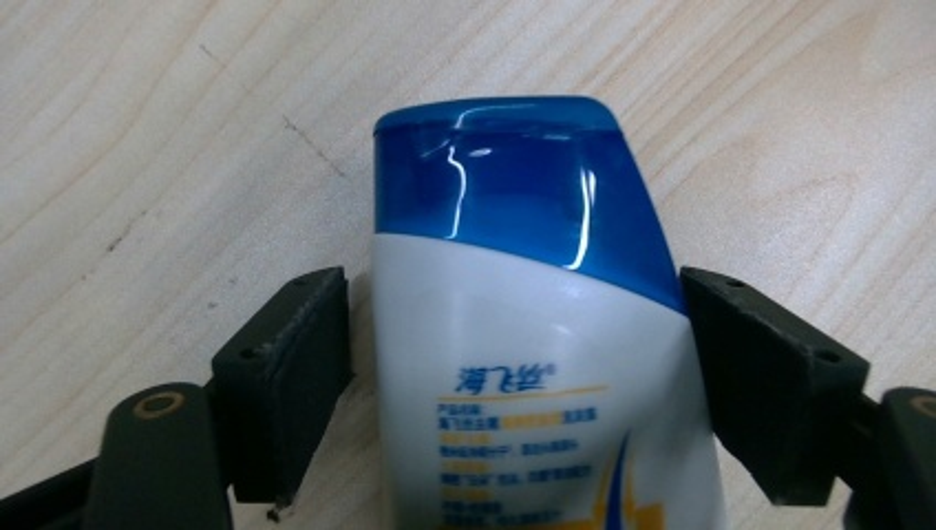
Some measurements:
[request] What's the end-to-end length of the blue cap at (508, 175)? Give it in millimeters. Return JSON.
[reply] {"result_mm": 47}
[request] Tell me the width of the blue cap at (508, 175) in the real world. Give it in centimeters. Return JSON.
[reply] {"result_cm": 2.6}
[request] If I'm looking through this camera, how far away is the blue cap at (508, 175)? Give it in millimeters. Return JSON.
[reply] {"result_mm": 73}
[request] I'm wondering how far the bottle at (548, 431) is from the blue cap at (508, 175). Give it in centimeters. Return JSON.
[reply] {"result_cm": 3.8}
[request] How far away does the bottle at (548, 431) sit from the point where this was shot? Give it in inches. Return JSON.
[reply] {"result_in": 2.7}
